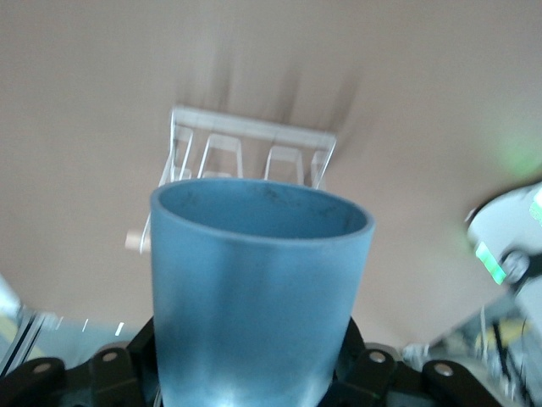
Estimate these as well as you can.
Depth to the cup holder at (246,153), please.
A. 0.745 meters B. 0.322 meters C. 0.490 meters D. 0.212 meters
C
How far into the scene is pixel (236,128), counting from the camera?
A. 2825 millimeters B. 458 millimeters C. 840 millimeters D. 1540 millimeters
B
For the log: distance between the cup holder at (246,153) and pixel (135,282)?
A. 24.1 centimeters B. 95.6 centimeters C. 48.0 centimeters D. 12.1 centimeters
C
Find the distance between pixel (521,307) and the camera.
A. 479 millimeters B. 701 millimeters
A
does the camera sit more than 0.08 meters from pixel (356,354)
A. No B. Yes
B
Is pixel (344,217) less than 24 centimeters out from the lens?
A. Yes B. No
A
